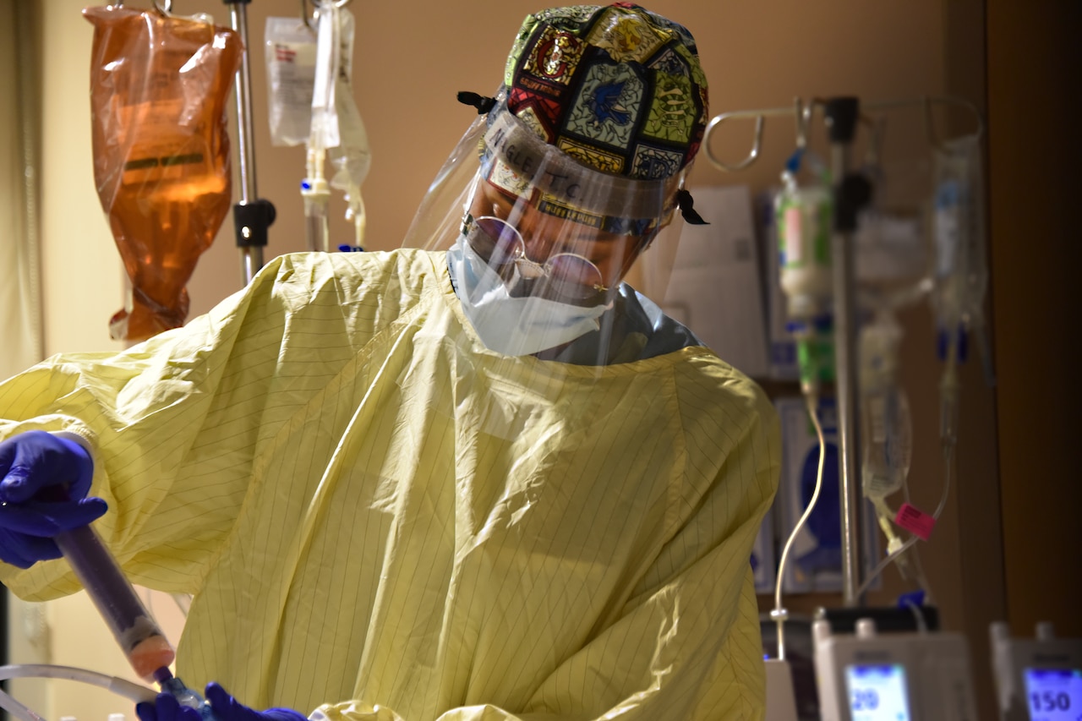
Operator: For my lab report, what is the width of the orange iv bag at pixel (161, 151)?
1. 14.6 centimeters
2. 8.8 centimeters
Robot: 1
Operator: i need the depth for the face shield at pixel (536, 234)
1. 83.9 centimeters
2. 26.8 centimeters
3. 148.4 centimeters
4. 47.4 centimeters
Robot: 3
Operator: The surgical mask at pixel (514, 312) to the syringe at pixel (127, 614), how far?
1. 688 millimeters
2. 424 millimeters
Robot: 2
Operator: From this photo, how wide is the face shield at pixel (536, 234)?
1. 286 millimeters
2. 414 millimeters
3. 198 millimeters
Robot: 3
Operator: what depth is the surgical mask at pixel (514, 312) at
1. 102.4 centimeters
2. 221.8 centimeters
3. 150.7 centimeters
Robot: 3
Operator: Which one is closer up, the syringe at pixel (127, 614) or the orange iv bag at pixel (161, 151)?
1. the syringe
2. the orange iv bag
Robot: 1
